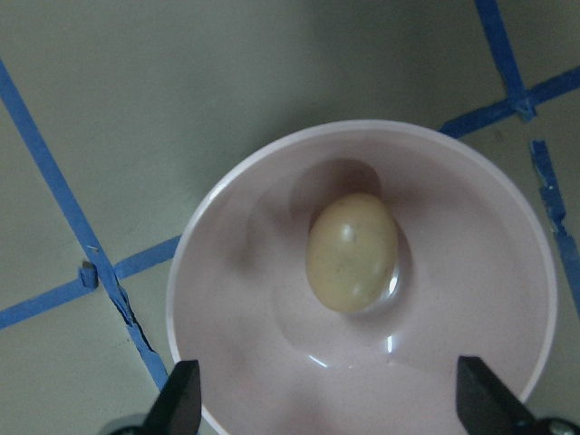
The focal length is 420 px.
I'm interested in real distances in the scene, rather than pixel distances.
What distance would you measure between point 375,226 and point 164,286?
0.121 m

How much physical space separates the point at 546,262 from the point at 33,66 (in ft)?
0.818

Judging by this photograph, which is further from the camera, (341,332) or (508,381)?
(341,332)

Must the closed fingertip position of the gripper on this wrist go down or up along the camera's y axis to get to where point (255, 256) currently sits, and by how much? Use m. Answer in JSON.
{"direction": "up", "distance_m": 0.038}

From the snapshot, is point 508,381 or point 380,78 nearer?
point 508,381

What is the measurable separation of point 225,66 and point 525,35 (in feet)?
0.489

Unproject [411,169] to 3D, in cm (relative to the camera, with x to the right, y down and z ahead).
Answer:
(5.2, -2.1, 18.4)

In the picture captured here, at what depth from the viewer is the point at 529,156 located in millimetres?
216

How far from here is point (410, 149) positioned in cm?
16.5

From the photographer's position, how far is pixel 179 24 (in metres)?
0.206

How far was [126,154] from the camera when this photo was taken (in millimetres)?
218

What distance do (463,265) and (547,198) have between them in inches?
2.56

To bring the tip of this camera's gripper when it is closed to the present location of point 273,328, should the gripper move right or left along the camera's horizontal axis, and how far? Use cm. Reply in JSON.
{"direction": "left", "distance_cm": 2.3}

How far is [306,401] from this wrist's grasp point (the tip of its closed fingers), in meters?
0.055

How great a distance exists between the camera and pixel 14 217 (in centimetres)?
22.4

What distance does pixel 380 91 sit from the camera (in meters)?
0.211

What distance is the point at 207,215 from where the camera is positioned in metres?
0.158

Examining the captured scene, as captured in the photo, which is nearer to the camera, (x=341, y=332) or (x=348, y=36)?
(x=348, y=36)

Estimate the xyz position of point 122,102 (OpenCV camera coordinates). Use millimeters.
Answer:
(-87, -58, 213)

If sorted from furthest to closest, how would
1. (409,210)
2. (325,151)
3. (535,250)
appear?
(409,210) → (325,151) → (535,250)

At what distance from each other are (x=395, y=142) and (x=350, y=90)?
60 millimetres

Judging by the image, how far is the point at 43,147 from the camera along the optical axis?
0.217 m

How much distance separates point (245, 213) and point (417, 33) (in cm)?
12.2

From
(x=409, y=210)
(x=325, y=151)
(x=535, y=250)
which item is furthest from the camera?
(x=409, y=210)

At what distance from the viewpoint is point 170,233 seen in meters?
0.226

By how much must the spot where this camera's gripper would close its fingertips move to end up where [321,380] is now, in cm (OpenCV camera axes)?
(0.2, 2.6, 5.6)

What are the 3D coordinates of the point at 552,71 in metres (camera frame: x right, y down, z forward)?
(0.129, -0.073, 0.209)
